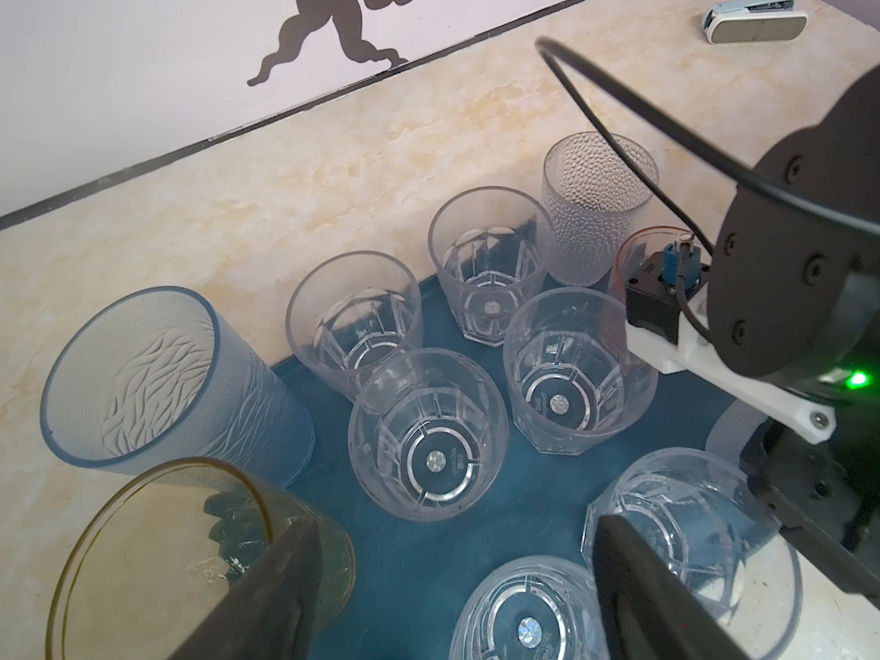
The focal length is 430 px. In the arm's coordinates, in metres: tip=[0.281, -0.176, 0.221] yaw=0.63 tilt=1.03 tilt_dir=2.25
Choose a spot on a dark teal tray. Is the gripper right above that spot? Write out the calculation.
Dark teal tray: at (422, 564)
Going straight down, the gripper lands at: (476, 575)
Error right in the image: about -0.034 m
Error up in the image: about 0.005 m
Image right, in the arm's axes = (cos(yaw), sin(yaw)) = (cos(0.63), sin(0.63)) = (0.808, 0.589)
Image up, in the arm's axes = (-sin(yaw), cos(yaw)) = (-0.589, 0.808)
Move = error right * image right + error up * image up = -0.034 * (0.808, 0.589) + 0.005 * (-0.589, 0.808) = (-0.030, -0.016) m
New position = tip + move = (0.281, -0.176) + (-0.030, -0.016) = (0.251, -0.192) m
Length of the move = sqrt((-0.030)^2 + (-0.016)^2) = 0.034 m
Lined up (within 0.02 m)? 0.034 >= 0.02, so no
